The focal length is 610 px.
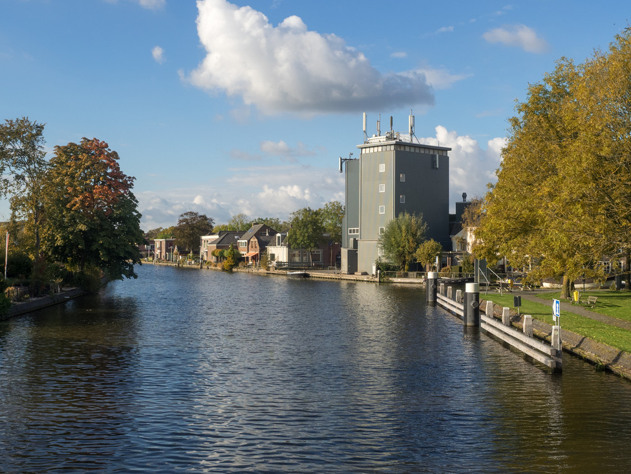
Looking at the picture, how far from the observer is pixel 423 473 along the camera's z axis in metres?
12.5

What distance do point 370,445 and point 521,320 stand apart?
23553 millimetres

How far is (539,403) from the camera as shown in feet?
59.8

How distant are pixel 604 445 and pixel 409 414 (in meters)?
4.86

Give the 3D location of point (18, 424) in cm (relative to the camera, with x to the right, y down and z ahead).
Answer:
(-750, 473, 1520)

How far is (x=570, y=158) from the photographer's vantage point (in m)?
29.3

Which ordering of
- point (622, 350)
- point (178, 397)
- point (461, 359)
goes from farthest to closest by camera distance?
point (461, 359) > point (622, 350) > point (178, 397)

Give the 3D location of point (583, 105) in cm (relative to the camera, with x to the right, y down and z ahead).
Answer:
(1256, -617, 2936)

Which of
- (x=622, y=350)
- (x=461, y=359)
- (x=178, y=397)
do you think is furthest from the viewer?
(x=461, y=359)

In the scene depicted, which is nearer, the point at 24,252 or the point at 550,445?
the point at 550,445

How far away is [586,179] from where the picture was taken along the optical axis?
26.9m

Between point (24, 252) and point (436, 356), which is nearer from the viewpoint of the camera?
point (436, 356)

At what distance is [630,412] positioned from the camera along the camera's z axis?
1682cm

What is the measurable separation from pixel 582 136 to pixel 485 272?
2020 inches

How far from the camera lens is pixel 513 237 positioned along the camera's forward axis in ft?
142

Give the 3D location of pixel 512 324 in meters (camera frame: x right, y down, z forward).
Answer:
(11.40, 5.05, 36.01)

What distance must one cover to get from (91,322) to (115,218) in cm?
2381

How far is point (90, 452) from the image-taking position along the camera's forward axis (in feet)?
43.4

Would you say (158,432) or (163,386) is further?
(163,386)

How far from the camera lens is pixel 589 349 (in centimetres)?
2436

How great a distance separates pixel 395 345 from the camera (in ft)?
97.3

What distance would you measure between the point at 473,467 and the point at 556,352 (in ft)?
36.2

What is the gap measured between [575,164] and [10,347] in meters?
26.4
